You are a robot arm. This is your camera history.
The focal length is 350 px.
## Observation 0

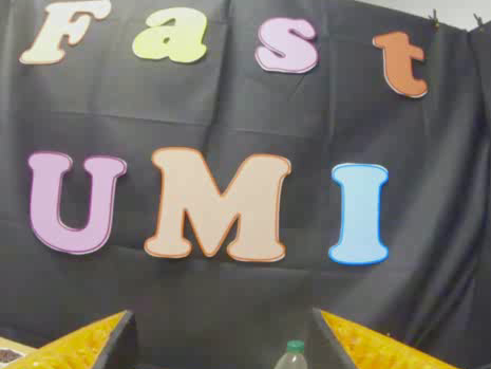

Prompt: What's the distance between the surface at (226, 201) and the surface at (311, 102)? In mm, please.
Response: 374

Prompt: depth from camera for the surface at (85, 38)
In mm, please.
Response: 893

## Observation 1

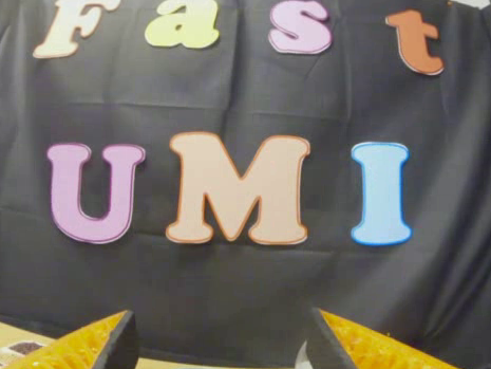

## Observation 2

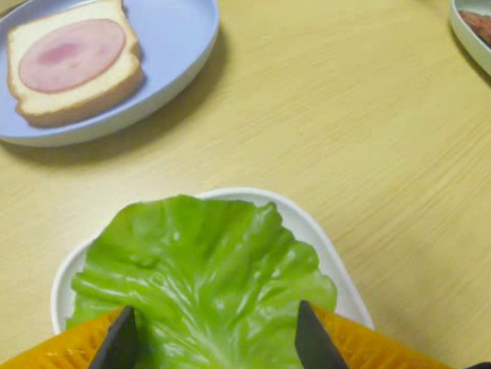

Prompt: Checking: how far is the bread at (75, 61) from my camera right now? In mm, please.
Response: 205

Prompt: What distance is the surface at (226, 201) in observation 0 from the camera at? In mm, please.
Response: 827

